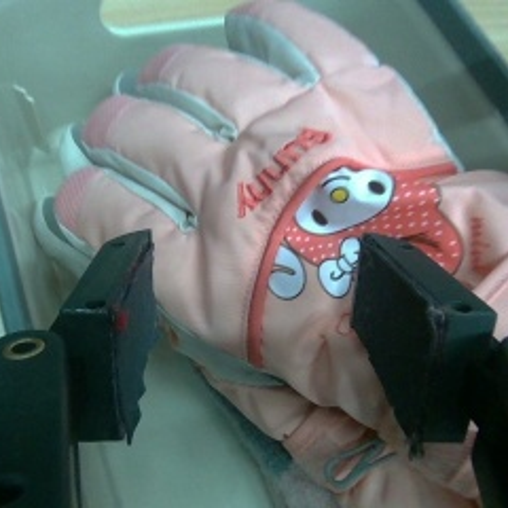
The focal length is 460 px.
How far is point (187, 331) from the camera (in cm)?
10.4
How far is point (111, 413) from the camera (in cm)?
7.4
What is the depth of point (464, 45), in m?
0.186
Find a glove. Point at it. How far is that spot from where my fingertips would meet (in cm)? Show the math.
Where the fingertips would meet: at (255, 280), depth ≈ 11.2 cm
Glove: at (265, 153), depth ≈ 10.0 cm
Forward = object depth − fingertip depth = 10.0 − 11.2 = -1.2 cm
Right of the fingertips ≈ 0.1 cm
Down from the fingertips ≈ -2.9 cm
Distance = √(forward² + right² + down²) = √((-1.2)² + 0.1² + (-2.9)²) = 3.1 cm
